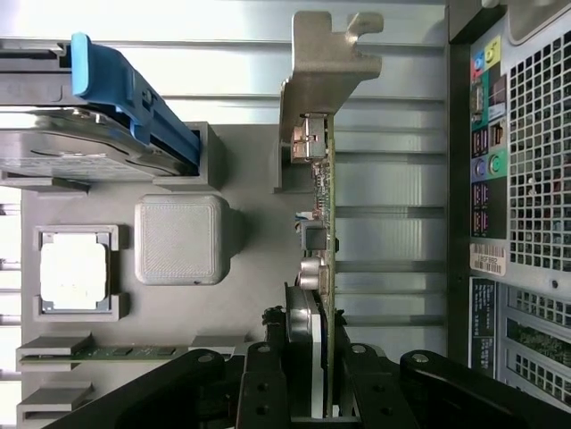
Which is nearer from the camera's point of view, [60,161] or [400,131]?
[60,161]

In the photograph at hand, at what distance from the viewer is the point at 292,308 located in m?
0.129

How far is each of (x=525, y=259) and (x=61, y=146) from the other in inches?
8.84

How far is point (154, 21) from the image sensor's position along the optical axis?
0.837 feet

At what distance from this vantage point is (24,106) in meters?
0.100

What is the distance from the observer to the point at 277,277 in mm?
250

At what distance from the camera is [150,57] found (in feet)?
0.837

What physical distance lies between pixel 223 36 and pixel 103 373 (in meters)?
0.257

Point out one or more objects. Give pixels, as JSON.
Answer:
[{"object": "gpu", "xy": [327, 205]}]

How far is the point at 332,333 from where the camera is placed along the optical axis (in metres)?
0.116

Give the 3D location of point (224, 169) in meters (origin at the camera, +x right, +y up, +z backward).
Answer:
(-0.043, 0.035, -0.250)

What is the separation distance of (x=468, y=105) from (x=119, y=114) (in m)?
0.225

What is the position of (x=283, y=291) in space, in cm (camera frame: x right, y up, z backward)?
(-0.1, -5.2, -25.0)

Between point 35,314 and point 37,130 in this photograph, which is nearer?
point 37,130

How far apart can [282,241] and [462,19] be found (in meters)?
0.188

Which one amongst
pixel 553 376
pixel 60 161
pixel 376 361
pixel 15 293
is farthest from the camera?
pixel 15 293

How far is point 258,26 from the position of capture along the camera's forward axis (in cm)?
25.5

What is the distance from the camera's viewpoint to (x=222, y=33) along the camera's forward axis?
0.255 meters
